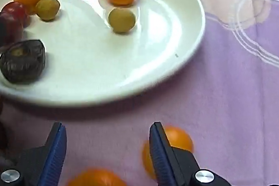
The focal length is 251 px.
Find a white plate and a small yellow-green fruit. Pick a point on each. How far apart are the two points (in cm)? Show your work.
White plate: pixel (107, 65), depth ≈ 23.2 cm
Small yellow-green fruit: pixel (121, 19), depth ≈ 24.9 cm
Gap in the image plane ≈ 4.8 cm
Depth gap = 24.9 - 23.2 = 1.7 cm
Straight-line distance = √(gap in the image plane² + depth gap²) = √(4.8² + 1.7²) = 5.1 cm
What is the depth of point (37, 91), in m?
0.210
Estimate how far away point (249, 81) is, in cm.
21.1
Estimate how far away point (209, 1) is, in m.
0.296
